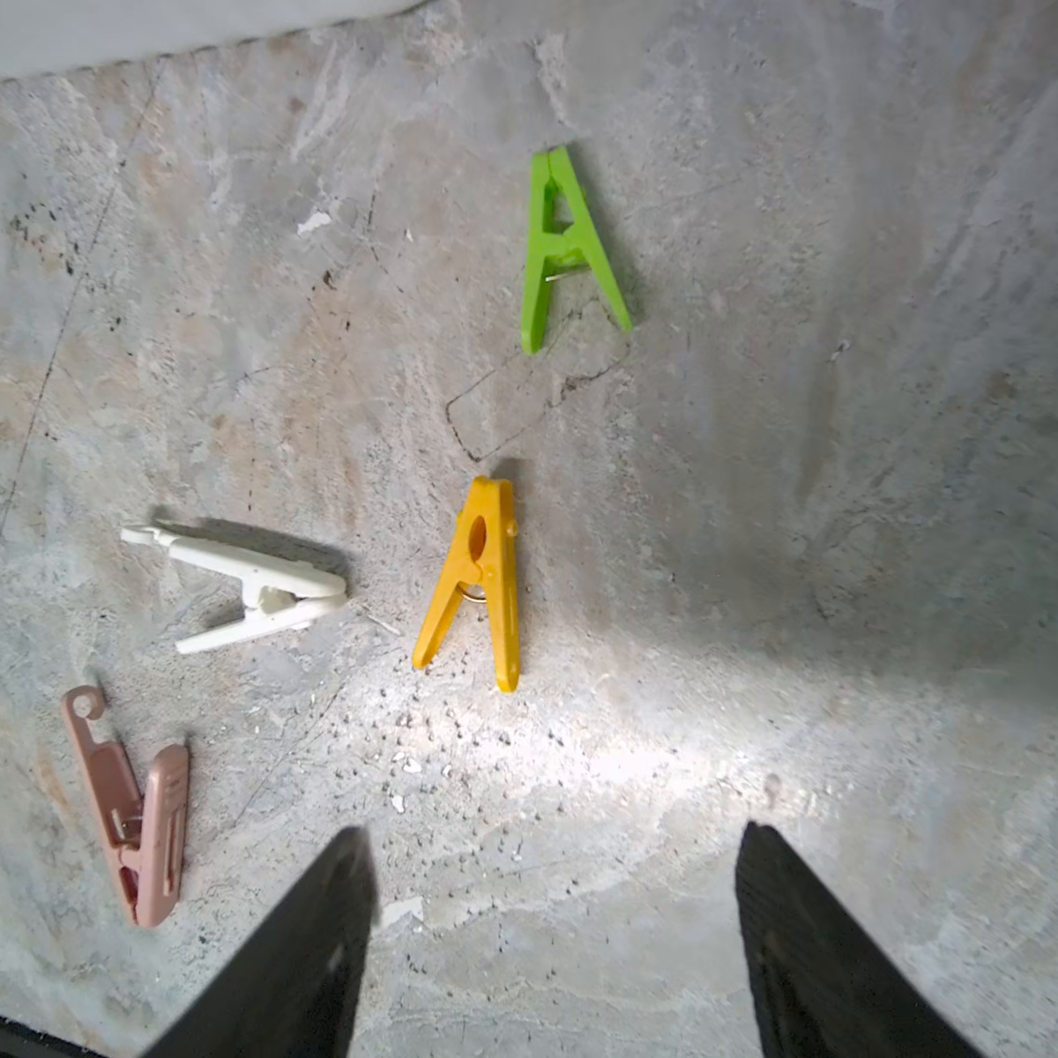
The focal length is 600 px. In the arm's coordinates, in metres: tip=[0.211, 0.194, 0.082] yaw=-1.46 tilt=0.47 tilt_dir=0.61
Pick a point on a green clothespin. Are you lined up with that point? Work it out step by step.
Green clothespin: at (568, 247)
Going straight down, the gripper lands at: (612, 697)
Gap right in the picture ≈ -0.012 m
Gap up in the picture ≈ 0.114 m
Picture right, in the arm's axes = (cos(yaw), sin(yaw)) = (cos(-1.46), sin(-1.46)) = (0.111, -0.994)
Picture up, in the arm's axes = (-sin(yaw), cos(yaw)) = (0.994, 0.111)
Move = gap right × picture right + gap up × picture up = -0.012 × (0.111, -0.994) + 0.114 × (0.994, 0.111) = (0.112, 0.025) m
Goal = tip + move = (0.211, 0.194) + (0.112, 0.025) = (0.323, 0.219) m
Distance to move = √(0.112² + 0.025²) = 0.115 m
Lined up (within 0.02 m)? 0.115 ≥ 0.02, so no
